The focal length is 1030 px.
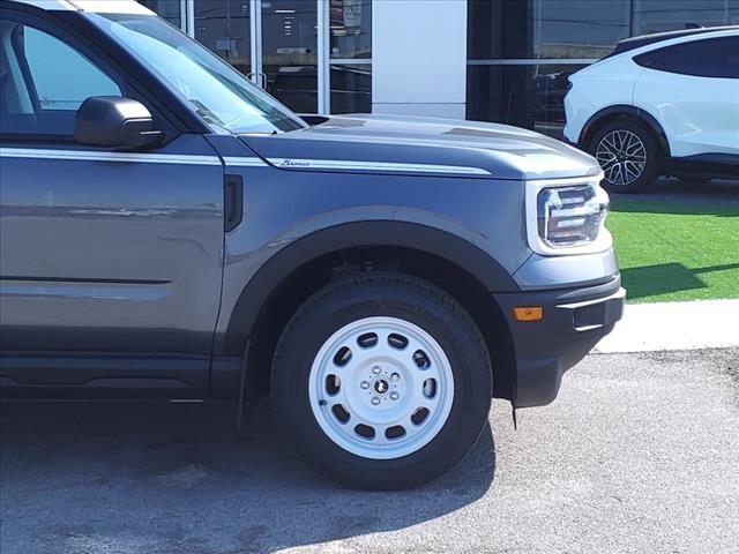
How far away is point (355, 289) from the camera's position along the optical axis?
4.00 meters

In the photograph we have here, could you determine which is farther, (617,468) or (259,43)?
(259,43)

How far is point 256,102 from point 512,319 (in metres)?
1.68

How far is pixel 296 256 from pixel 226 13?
11752 mm

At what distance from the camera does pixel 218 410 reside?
5.12 metres

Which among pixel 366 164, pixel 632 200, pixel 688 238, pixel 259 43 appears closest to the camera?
pixel 366 164

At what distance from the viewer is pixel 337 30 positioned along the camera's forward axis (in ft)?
48.5

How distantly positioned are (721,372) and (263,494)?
9.31 ft

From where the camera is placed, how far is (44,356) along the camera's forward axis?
159 inches

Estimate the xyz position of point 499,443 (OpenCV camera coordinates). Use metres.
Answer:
(0.59, 0.76, 4.66)

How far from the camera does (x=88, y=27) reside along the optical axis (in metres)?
4.01

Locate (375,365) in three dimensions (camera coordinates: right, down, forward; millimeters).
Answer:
(25, 349, 4066)

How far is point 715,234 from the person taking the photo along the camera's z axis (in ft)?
29.5

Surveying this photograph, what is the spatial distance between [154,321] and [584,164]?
1.89m

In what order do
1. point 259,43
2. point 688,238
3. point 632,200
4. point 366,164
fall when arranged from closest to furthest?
1. point 366,164
2. point 688,238
3. point 632,200
4. point 259,43

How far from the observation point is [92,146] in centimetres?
390

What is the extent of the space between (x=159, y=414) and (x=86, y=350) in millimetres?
1099

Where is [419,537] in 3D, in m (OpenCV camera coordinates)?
(0.18, 0.95, 3.77)

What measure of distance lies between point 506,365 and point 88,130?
6.14 ft

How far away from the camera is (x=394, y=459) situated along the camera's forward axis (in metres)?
4.10

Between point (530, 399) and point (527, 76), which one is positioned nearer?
point (530, 399)

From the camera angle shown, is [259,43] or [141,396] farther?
[259,43]

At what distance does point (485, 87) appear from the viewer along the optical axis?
16688mm
